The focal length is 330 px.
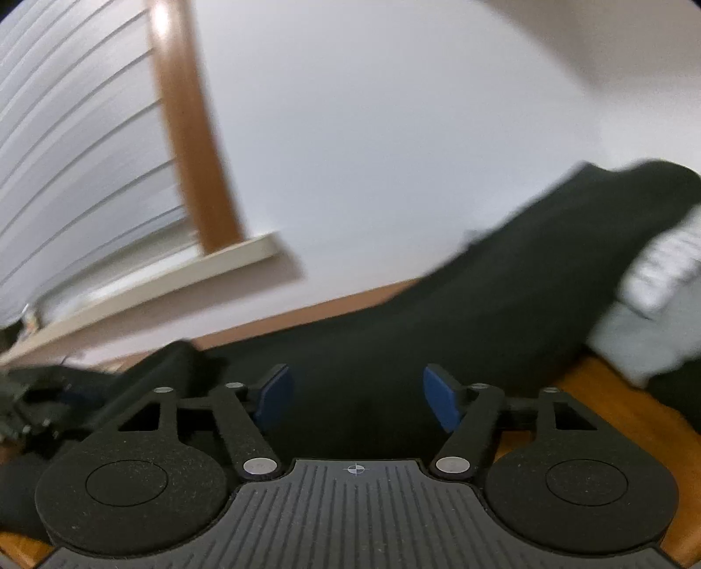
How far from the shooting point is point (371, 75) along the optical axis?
1.119 ft

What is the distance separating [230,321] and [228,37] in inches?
16.00

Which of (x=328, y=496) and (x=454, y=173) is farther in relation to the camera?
(x=454, y=173)

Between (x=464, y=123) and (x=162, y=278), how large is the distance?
45.4 centimetres

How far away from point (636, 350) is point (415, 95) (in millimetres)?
372

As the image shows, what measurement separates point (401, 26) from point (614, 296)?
406 millimetres

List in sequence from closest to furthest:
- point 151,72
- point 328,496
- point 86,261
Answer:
point 328,496, point 151,72, point 86,261

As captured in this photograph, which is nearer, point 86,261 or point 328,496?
point 328,496

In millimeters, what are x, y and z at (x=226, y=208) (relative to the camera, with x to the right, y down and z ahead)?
(-172, -120, 389)

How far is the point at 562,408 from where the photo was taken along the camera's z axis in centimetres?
7.7

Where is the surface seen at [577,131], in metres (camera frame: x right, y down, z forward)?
(0.325, -0.253, 0.359)

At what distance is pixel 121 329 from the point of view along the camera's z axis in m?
0.450

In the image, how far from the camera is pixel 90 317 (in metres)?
0.395

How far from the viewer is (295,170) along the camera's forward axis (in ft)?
1.239

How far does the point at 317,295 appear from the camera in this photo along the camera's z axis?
423 millimetres

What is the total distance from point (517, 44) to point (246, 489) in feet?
1.777

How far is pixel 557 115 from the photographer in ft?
1.160

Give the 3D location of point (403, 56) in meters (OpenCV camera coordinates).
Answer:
(0.057, -0.315, 0.333)

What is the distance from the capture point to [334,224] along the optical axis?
400 millimetres

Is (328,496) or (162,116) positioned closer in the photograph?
(328,496)

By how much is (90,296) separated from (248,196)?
383 millimetres

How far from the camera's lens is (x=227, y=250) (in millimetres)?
392

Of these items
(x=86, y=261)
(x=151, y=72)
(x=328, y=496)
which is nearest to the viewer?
(x=328, y=496)
